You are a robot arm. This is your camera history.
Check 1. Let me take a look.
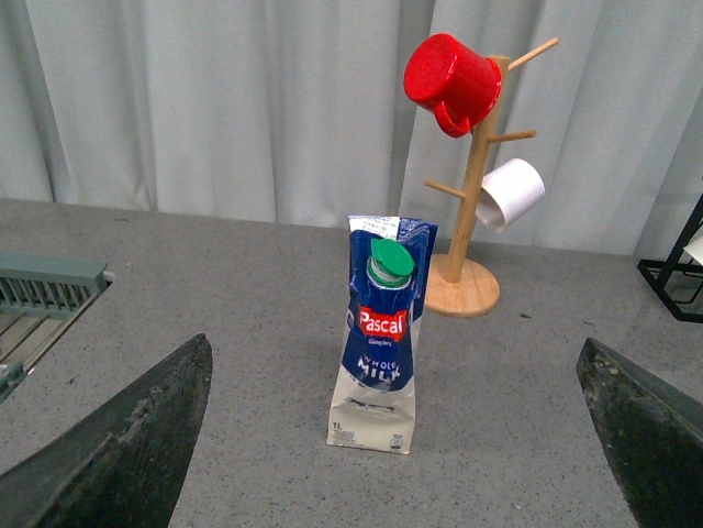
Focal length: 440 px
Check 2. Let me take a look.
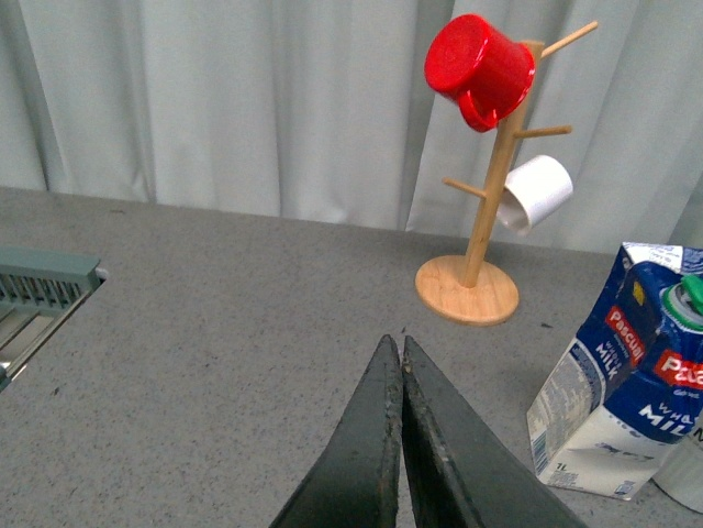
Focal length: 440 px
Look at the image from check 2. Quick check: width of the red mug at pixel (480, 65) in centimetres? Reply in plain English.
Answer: The red mug at pixel (480, 65): about 9.4 cm.
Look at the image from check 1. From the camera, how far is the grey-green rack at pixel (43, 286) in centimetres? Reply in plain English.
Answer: That's 60.2 cm.
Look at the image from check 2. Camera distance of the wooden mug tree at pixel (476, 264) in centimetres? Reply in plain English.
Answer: It's 53.5 cm away.
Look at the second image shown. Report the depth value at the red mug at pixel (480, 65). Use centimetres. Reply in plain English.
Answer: Estimated at 34.9 cm.
